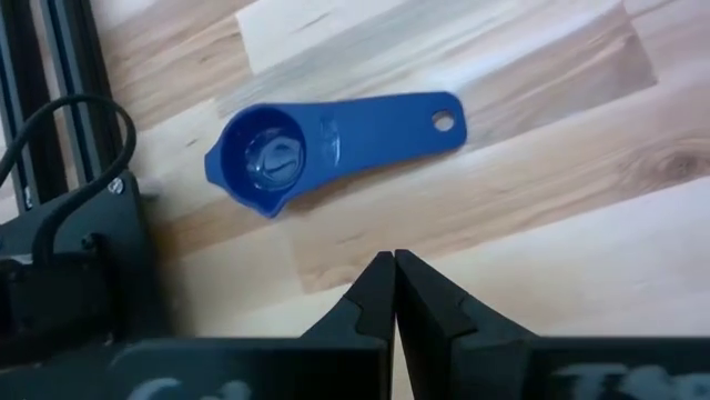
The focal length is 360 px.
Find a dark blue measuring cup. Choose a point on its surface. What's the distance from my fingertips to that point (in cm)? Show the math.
Where the fingertips would meet: at (391, 266), depth ~ 11.0 cm
Dark blue measuring cup: at (290, 146), depth ~ 19.5 cm
Forward = object depth - fingertip depth = 19.5 - 11.0 = 8.5 cm
Right of the fingertips ~ -4.7 cm
Down from the fingertips ~ -5.0 cm
Total distance = sqrt(forward**2 + right**2 + down**2) = sqrt(8.5**2 + (-4.7)**2 + (-5.0)**2) = 10.9 cm
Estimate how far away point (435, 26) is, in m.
0.18
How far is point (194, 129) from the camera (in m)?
0.23
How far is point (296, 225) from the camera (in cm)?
20.2
